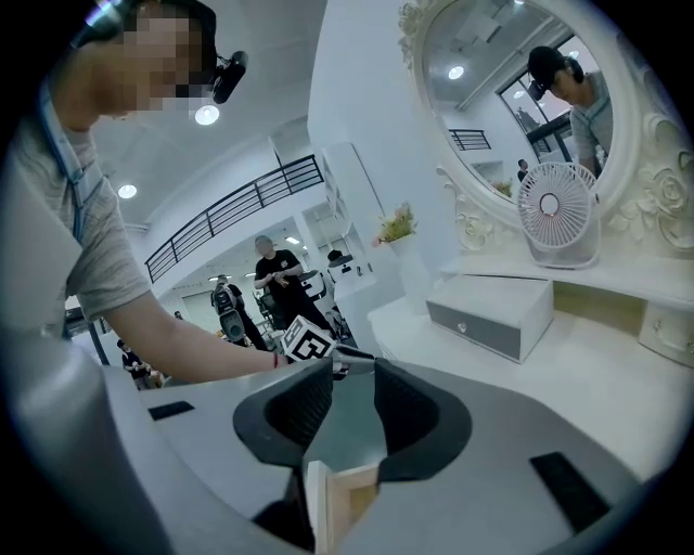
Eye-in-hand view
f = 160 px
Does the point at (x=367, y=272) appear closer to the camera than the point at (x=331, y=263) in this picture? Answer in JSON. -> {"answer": true}
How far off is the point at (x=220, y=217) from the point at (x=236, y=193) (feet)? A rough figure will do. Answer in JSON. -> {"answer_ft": 2}
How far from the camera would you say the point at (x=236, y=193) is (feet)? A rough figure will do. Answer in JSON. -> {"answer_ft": 11}
